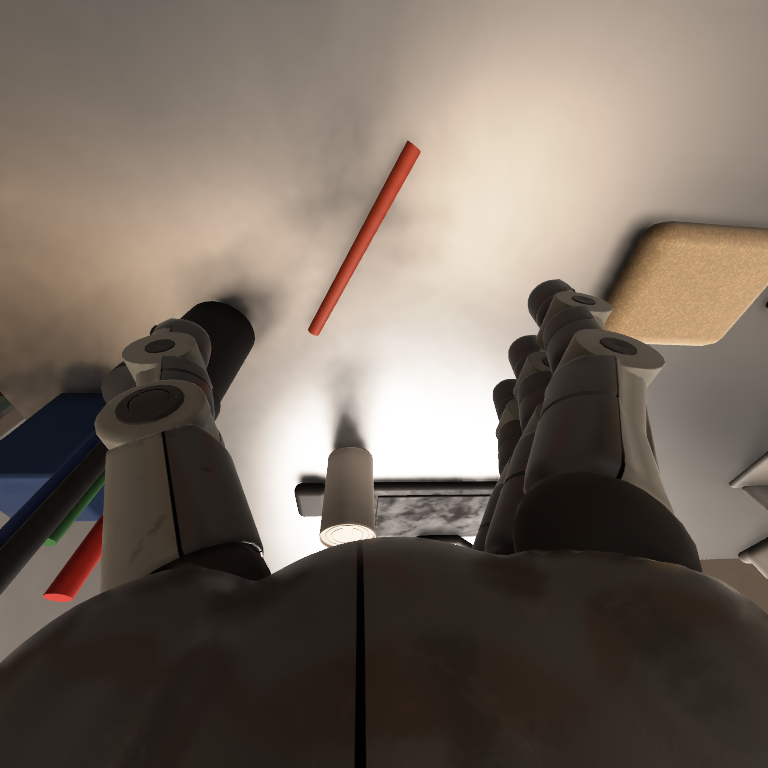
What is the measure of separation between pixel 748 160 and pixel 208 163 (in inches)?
19.07

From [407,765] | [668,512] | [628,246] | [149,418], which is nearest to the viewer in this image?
[407,765]

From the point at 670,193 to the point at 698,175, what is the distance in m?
0.023

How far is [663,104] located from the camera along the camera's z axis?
0.241 metres

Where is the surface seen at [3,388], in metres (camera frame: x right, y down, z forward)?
(-0.486, 0.006, 0.373)

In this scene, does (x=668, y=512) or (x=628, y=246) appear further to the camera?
(x=628, y=246)

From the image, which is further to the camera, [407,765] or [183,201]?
[183,201]

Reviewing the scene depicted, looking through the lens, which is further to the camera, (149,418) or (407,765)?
(149,418)

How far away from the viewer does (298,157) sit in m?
0.249

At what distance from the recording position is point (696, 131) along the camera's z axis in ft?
0.831

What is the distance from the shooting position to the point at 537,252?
308mm

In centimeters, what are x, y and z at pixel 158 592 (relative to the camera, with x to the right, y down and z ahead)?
(-3.0, 2.7, 3.9)

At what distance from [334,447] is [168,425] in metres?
0.404

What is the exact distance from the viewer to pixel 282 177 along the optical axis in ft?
0.842

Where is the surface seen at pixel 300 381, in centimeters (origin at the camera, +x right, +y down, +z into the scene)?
(-11.2, -0.3, 39.3)

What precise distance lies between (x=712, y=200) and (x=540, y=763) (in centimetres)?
46.0

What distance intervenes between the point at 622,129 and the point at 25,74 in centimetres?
46.5

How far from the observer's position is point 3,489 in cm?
29.4

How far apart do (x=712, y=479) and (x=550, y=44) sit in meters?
0.815

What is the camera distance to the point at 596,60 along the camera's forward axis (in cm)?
22.3

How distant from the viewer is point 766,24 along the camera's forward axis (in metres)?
0.217

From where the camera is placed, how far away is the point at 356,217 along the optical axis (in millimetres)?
279

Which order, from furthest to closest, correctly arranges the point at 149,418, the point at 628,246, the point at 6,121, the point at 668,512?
1. the point at 628,246
2. the point at 6,121
3. the point at 149,418
4. the point at 668,512
